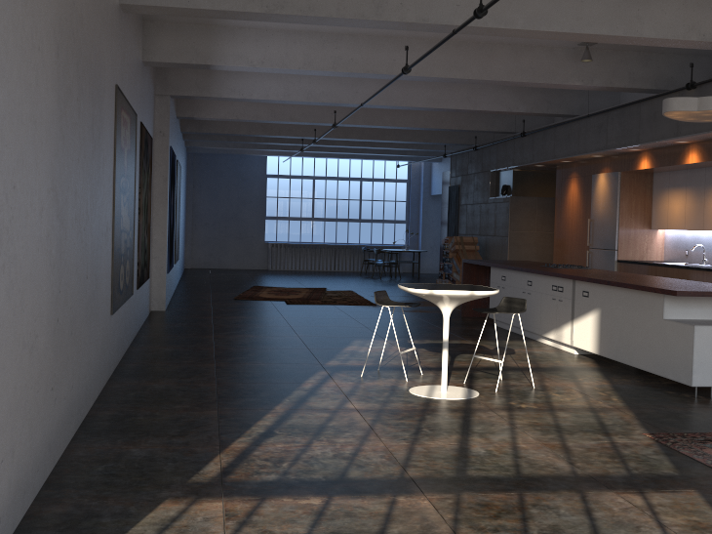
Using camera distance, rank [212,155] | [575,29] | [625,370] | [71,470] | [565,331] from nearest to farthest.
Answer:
[71,470]
[575,29]
[625,370]
[565,331]
[212,155]

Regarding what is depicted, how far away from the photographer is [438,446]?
585 cm

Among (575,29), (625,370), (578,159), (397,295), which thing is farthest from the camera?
(397,295)

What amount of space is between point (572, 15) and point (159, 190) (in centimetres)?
752

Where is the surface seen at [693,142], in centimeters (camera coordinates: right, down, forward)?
(452, -167, 1165)

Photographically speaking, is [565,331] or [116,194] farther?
[565,331]

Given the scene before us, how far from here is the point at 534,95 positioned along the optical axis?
1472 cm

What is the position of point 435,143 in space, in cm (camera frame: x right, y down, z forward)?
(187, -292, 2036)

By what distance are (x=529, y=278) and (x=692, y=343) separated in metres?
4.02

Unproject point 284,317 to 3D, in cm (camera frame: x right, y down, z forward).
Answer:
(-112, 79, 1347)

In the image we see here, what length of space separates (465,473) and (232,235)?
22297mm

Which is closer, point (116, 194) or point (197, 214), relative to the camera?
point (116, 194)

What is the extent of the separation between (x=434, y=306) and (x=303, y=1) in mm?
8912

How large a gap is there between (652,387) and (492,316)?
4.97m

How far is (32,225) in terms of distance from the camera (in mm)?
4245

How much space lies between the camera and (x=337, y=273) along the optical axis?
85.3 ft

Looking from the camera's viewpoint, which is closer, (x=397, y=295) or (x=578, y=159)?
(x=578, y=159)

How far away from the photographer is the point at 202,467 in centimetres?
517

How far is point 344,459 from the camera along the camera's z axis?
5449 mm

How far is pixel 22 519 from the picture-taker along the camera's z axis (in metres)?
4.17

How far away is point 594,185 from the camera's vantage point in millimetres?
14549

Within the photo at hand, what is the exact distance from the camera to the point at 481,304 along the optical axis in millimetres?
14493

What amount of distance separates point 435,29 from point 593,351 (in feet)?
13.1
